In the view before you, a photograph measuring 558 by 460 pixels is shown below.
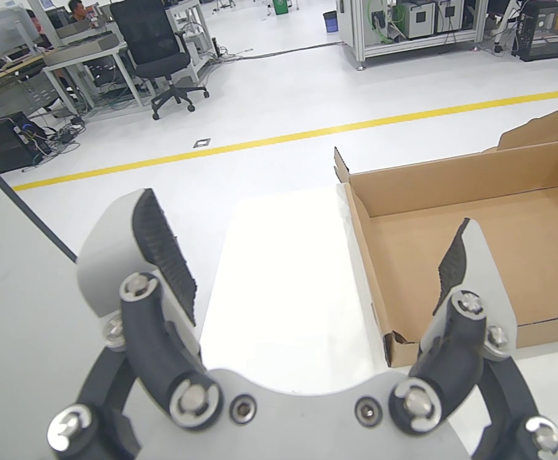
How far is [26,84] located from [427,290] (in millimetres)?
4269

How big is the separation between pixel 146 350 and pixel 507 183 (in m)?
0.468

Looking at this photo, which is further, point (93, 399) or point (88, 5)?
point (88, 5)

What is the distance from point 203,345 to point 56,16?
5502 mm

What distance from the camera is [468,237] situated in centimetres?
9.9

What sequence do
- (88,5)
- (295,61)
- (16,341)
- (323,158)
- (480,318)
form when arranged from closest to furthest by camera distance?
1. (480,318)
2. (16,341)
3. (323,158)
4. (295,61)
5. (88,5)

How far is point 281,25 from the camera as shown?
4.652m

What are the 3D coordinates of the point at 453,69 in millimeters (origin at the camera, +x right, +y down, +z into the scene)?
(1518, -1394, 2307)

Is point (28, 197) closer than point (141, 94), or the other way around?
point (28, 197)

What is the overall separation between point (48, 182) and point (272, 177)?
1.890m

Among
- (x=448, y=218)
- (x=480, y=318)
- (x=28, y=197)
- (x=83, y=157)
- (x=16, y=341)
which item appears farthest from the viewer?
(x=83, y=157)

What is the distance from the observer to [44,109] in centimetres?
380.0

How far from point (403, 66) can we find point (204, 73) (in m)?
2.334

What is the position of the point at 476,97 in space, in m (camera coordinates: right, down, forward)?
(1.424, -0.949, 1.913)

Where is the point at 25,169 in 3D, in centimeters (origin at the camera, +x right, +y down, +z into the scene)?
(-227.6, -53.9, 269.0)

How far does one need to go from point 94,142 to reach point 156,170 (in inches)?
46.13

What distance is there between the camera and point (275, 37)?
13.820 ft

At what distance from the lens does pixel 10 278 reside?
457mm

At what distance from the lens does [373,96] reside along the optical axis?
224.1 cm

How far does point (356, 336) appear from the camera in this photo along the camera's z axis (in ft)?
0.999

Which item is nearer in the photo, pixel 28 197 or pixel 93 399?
pixel 93 399

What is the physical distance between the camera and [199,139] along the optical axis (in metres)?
2.354

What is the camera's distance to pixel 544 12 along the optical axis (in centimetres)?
194.9
